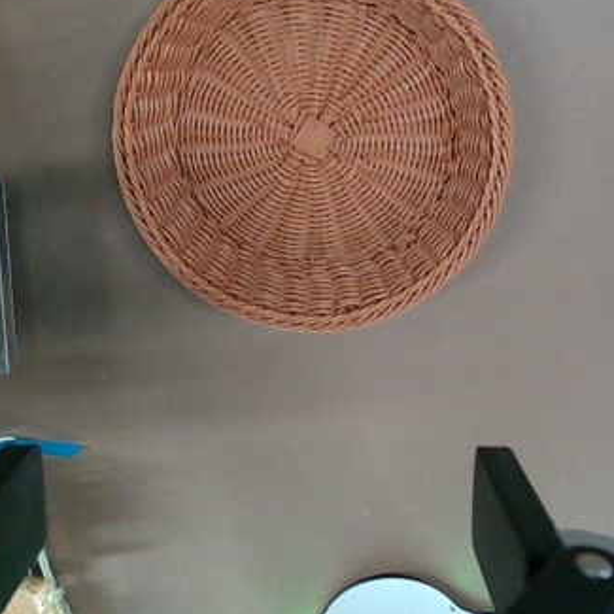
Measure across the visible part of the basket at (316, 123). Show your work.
True size ≈ 29.0 cm
Edge pixels: (114, 134), (512, 134)
Size in the image = 512 − 114 = 398 px
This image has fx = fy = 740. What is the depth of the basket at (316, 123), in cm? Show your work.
Depth = focal length × true size ÷ size in the image = 740 × 29.0 ÷ 398 = 53.9 cm
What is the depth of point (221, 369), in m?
0.660
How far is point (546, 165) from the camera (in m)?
0.588
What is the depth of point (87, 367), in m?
0.666
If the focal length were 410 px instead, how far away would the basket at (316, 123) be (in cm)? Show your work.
Depth = focal length × true size ÷ size in the image = 410 × 29.0 ÷ 398 = 29.9 cm
